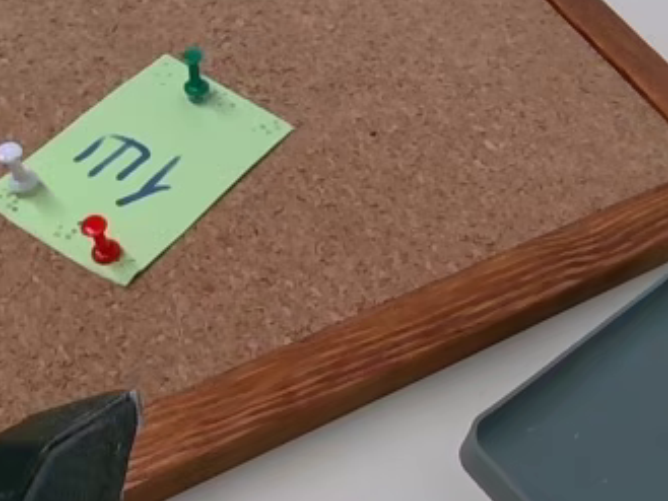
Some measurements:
**Question:** Where along the depth axis is pixel (301,19), counting from the camera, in mm? Roughly is fine. Spell it out.
**Answer:** Two hundred seventy-five millimetres.

**Question:** What's the depth to pixel (299,323), in mm? Roughly is fine. Spell it out.
**Answer:** Two hundred five millimetres.

**Question:** what is distance of pixel (224,74) to the camera
In mm, please. Roughly is fine. Spell it out.
**Answer:** Two hundred fifty-five millimetres.

**Question:** how about pixel (591,345), is it farther than 100 millimetres from the camera
**Answer:** Yes.

**Question:** How much is the distance from pixel (224,74) to pixel (299,323), in mm? Roughly is fine. Spell it out.
**Answer:** Ninety-three millimetres.

**Question:** Determine whether pixel (141,151) is positioned farther from the camera than pixel (545,495).
**Answer:** Yes.

**Question:** Need depth of pixel (299,295) from the camera. In mm, please. Roughly is fine. Spell it out.
**Answer:** Two hundred ten millimetres.

**Question:** how far is it pixel (591,345) to pixel (141,151)
In mm, please. Roughly is fine. Spell it out.
**Answer:** One hundred thirty-seven millimetres.

